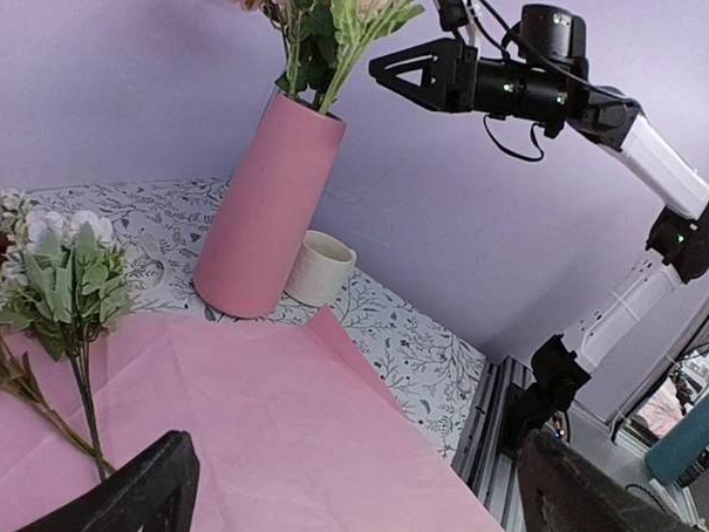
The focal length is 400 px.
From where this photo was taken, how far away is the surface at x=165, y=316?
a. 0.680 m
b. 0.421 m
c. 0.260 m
b
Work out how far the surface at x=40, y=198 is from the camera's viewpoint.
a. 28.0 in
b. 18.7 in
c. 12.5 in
b
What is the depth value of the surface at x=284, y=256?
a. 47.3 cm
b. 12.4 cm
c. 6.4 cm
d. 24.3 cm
a
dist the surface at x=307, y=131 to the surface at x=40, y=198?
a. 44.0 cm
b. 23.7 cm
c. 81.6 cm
a
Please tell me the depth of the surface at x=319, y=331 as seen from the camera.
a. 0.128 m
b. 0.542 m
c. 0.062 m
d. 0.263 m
b
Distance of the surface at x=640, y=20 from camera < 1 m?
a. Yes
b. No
a
